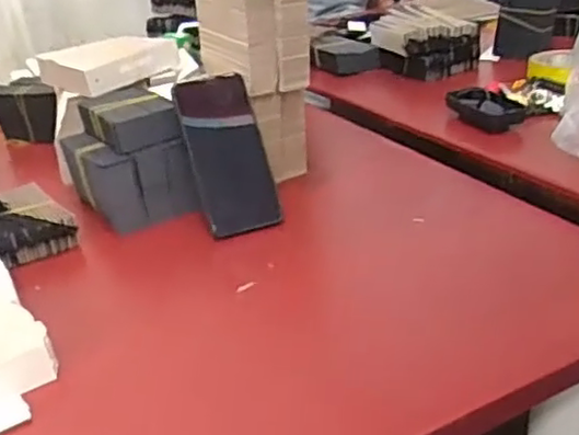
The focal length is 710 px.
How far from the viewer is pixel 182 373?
588 mm

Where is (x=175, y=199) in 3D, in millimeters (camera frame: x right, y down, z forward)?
(-118, -18, 742)

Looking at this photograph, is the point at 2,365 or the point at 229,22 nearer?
the point at 2,365

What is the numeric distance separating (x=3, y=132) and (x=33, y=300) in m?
0.487

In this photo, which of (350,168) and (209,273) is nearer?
(209,273)

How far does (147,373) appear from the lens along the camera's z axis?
57.7 cm

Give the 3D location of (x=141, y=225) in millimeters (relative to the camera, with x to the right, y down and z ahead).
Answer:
(-152, 8, 731)

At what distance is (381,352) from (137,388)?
0.680 feet

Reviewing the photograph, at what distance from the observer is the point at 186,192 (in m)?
0.746

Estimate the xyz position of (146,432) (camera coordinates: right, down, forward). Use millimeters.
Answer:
(-99, 148, 479)

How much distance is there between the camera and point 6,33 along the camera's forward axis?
1.953 meters

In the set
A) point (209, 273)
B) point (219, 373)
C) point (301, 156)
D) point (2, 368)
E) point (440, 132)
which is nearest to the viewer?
point (2, 368)

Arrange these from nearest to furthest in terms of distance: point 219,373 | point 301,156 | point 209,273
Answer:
point 219,373 → point 209,273 → point 301,156

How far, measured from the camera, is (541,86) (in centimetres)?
88.1

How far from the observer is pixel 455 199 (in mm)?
837

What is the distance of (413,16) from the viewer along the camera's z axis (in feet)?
3.513

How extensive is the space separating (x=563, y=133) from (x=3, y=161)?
757mm

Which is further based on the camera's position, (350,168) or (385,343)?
(350,168)

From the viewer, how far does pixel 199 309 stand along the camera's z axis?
69.9 cm

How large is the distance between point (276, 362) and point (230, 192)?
180 millimetres

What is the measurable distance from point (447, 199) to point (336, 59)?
353 millimetres

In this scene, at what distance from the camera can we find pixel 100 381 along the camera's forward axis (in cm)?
55.2

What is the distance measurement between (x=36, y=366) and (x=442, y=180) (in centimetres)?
53.1
